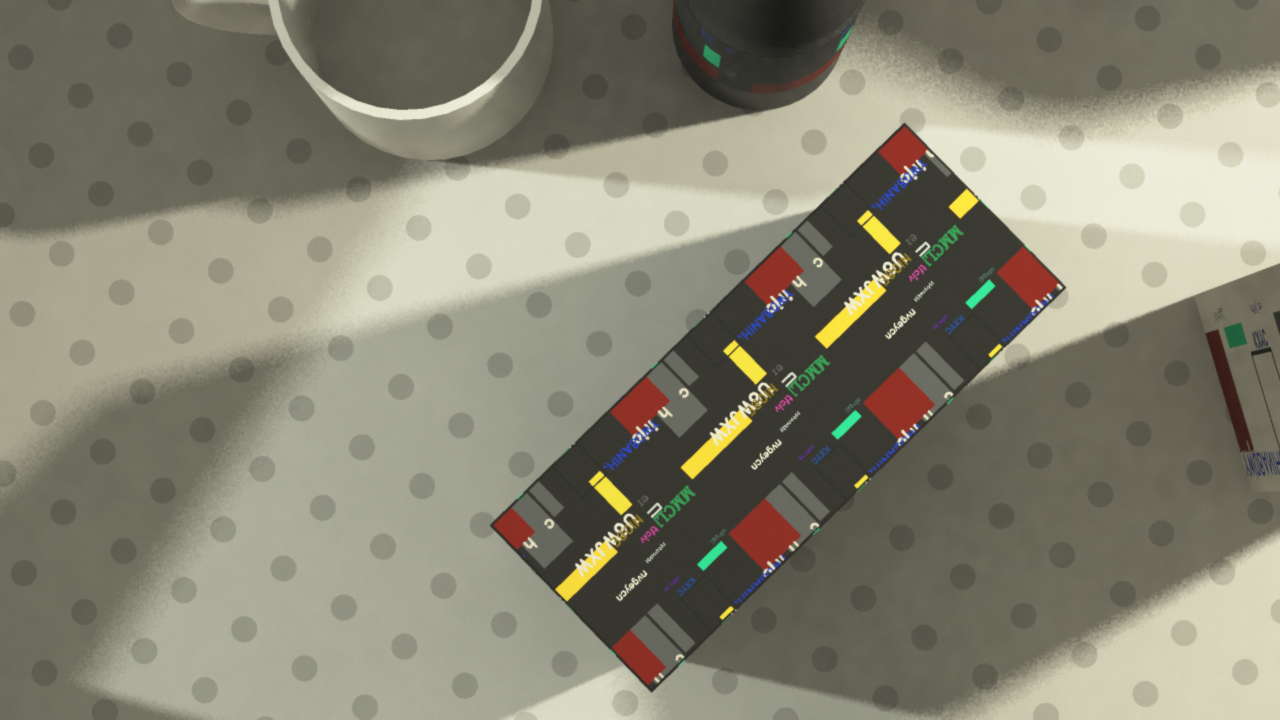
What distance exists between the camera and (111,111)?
965mm

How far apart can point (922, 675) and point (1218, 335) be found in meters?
0.152

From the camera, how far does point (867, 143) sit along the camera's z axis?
37.97 inches

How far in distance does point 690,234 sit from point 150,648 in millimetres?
232

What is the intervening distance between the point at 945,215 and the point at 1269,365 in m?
0.169

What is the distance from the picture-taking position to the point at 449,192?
96.4 cm

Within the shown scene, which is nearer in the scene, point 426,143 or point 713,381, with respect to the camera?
point 713,381

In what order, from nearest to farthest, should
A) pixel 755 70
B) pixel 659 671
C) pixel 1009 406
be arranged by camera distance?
pixel 659 671 → pixel 755 70 → pixel 1009 406

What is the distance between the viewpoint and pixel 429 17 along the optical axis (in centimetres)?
96.3

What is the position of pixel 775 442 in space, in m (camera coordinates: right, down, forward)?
(0.037, 0.022, 0.761)

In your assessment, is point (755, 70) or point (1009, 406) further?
point (1009, 406)

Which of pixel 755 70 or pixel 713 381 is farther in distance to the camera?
pixel 755 70

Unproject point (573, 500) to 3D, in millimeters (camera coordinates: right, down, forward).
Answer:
(-18, 38, 760)

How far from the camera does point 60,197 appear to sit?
0.964m

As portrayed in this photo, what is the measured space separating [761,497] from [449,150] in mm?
235

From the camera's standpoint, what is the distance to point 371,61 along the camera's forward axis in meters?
0.962

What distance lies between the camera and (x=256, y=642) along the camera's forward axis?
95.6 cm

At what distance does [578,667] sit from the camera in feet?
3.135

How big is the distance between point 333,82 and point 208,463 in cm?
13.7

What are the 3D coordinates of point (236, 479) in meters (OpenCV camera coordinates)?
(-0.138, 0.041, 0.959)

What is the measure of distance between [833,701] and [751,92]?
208mm

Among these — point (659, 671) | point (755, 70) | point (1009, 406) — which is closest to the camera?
point (659, 671)

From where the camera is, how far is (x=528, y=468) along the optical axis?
37.75 inches
